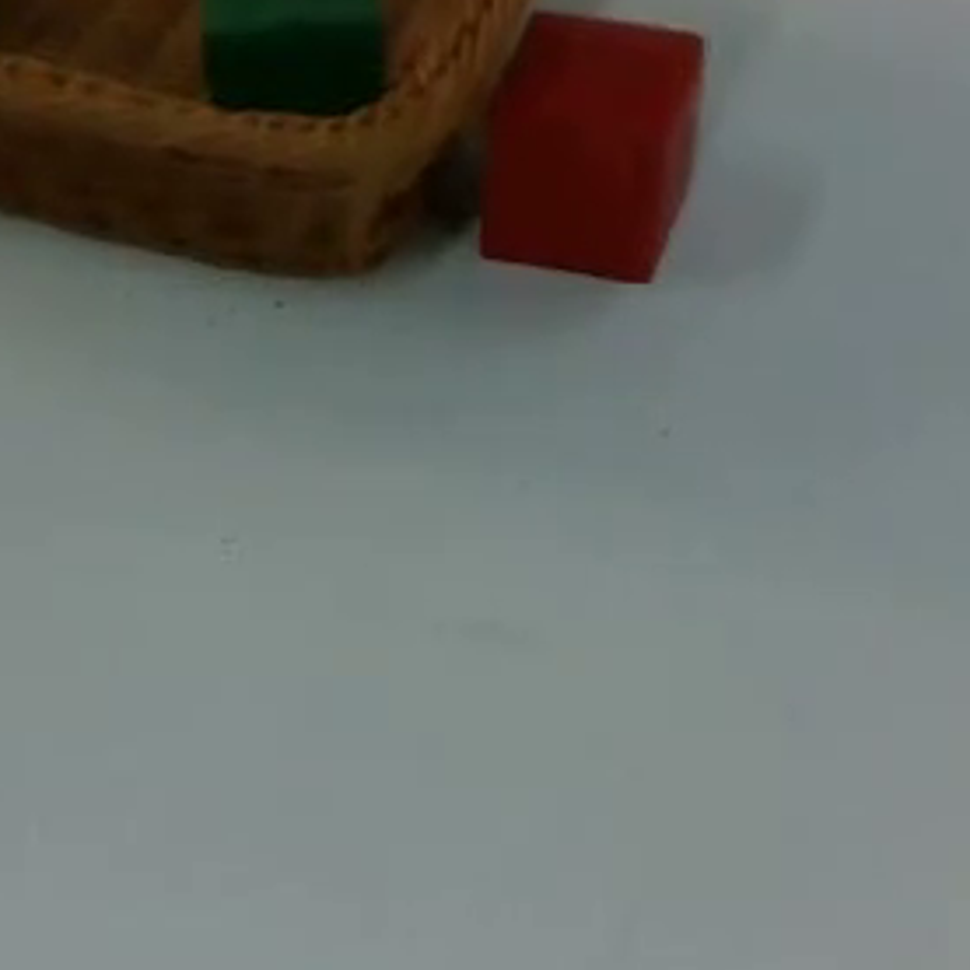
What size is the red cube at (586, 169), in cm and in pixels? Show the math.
Physical size ~ 6.5 cm
Edges: (573, 267), (606, 24)
Size in pixels = sqrt((606 - 573)**2 + (267 - 24)**2) = 245 px
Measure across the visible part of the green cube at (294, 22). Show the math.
Physical size ~ 4.8 cm
Edges: (204, 22), (383, 22)
Size in pixels = 383 - 204 = 179 px
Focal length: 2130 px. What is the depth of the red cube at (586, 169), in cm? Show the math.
Distance from the camera = focal length * physical size / size in pixels = 2130 * 6.5 / 245 = 56.5 cm
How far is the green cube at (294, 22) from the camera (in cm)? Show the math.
Distance from the camera = focal length * physical size / size in pixels = 2130 * 4.8 / 179 = 57.1 cm
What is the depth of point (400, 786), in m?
0.486
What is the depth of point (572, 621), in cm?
51.4
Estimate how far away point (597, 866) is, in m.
0.468
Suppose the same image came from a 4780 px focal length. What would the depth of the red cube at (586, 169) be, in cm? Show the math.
Distance from the camera = focal length * physical size / size in pixels = 4780 * 6.5 / 245 = 126.8 cm
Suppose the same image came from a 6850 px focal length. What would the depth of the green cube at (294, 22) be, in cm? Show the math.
Distance from the camera = focal length * physical size / size in pixels = 6850 * 4.8 / 179 = 183.7 cm
